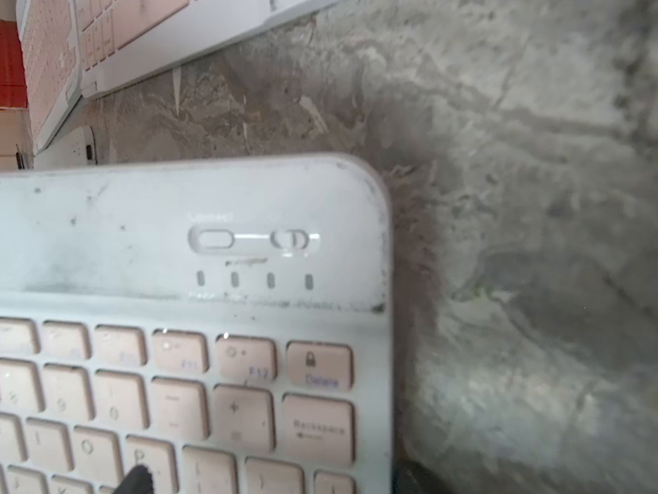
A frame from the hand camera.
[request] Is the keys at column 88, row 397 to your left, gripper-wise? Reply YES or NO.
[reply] YES
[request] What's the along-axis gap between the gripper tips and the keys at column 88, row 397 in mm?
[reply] 28 millimeters
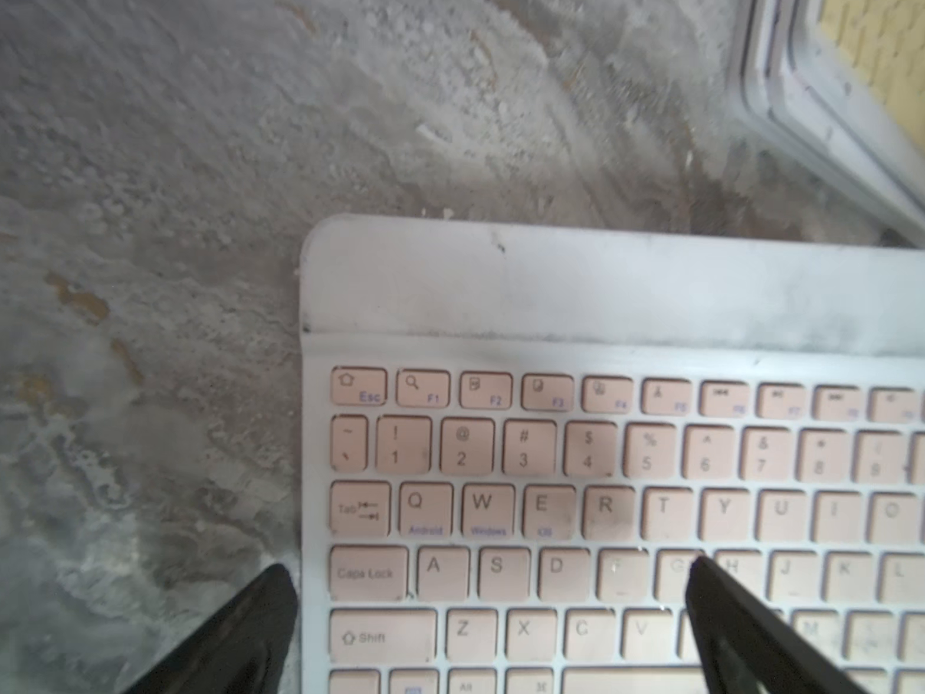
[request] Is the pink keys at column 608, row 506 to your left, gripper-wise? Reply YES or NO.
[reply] NO
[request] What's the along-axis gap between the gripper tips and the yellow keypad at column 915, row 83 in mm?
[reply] 150 millimeters
